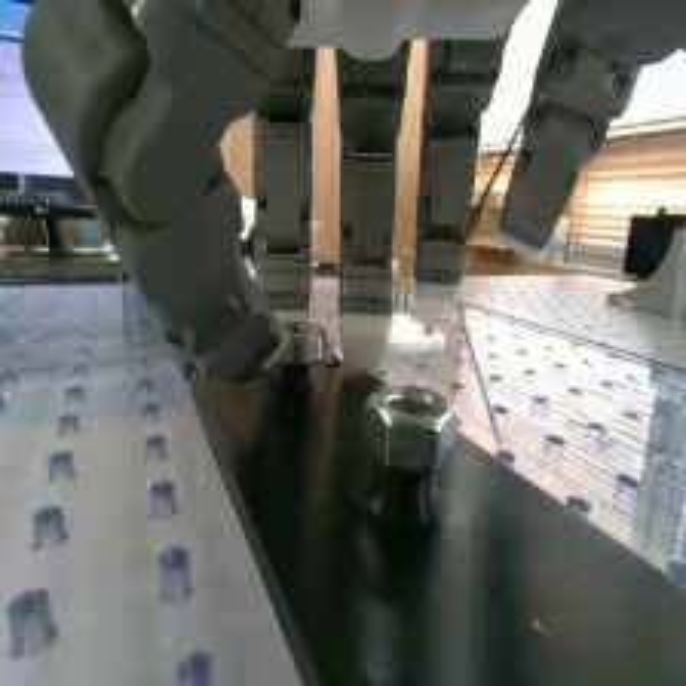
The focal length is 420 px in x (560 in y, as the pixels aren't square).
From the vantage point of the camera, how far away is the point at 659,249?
2114 millimetres

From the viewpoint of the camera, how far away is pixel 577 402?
0.587ft

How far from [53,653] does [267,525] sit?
0.127 feet

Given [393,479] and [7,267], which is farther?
[7,267]

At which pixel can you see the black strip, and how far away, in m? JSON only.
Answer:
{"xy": [503, 574], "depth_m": 0.080}

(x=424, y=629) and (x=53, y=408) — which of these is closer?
(x=424, y=629)

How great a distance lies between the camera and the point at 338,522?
90 mm

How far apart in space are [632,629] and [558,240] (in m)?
3.045

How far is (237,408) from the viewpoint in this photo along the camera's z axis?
13.8cm

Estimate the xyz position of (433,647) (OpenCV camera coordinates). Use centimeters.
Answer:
(1.3, 3.6, 6.5)

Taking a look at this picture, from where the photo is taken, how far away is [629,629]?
0.070 metres

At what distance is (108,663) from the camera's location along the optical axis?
0.224ft

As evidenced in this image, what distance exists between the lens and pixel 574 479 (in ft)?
0.410

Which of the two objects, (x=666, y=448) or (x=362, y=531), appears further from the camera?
(x=666, y=448)

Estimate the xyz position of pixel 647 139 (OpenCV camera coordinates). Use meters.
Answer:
(1.713, -0.870, 2.372)

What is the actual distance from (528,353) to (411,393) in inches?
6.55

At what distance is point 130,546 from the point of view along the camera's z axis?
9.2 centimetres

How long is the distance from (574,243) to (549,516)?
3.002 m
